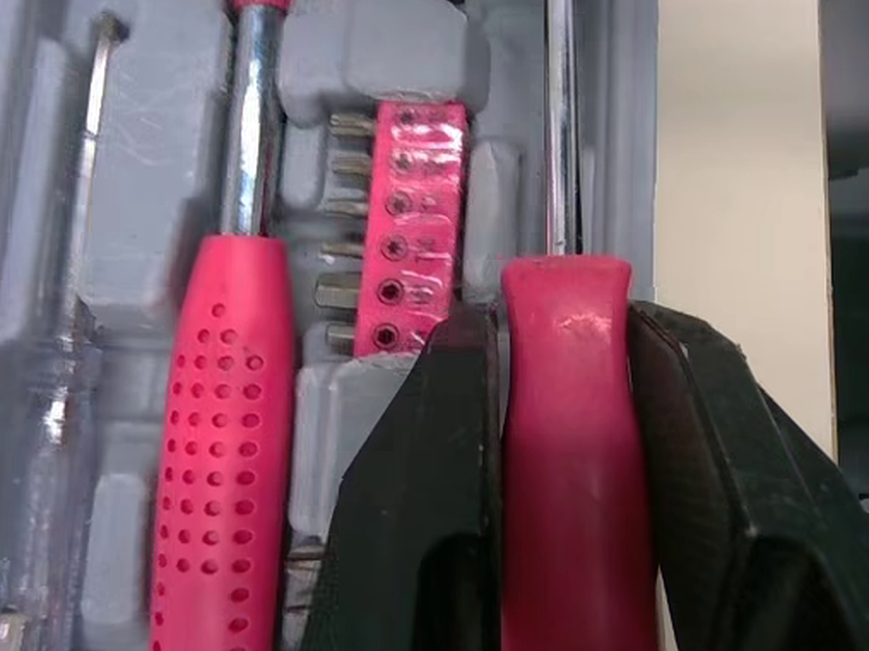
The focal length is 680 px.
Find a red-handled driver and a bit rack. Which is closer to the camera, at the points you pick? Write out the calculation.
Red-handled driver: at (567, 448), depth ≈ 8.1 cm
Bit rack: at (402, 228), depth ≈ 12.2 cm
Depths: 8.1 < 12.2
Closer: red-handled driver
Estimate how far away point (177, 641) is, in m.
0.112
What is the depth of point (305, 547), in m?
0.120
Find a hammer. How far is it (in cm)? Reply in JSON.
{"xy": [238, 279], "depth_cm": 11.8}
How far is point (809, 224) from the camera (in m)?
0.144
